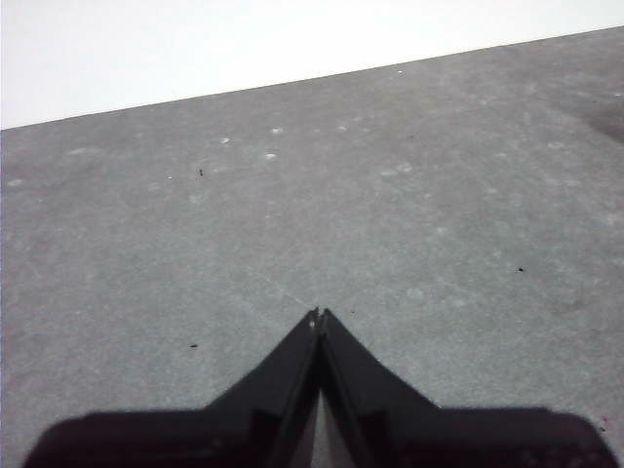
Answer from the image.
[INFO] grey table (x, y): [409, 215]
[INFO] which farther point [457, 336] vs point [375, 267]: point [375, 267]
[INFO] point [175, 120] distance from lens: 625 mm
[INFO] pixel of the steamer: no steamer in view
